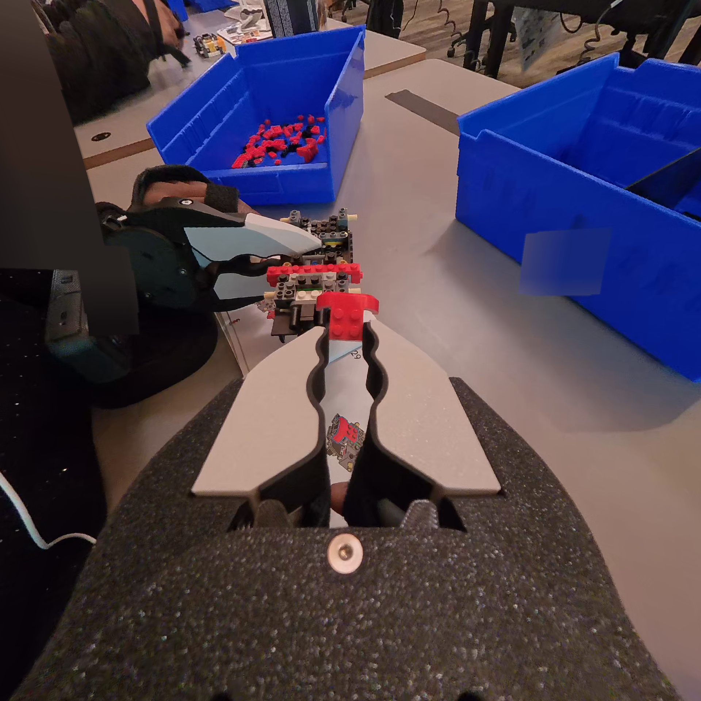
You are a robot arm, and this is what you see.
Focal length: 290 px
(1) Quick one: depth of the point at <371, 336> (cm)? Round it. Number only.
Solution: 12
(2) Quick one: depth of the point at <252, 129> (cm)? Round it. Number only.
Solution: 51
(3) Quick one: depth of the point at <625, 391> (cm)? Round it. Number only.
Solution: 23
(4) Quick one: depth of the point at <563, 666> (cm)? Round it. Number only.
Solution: 4
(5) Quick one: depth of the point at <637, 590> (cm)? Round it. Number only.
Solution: 17
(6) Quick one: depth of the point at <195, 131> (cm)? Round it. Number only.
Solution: 39
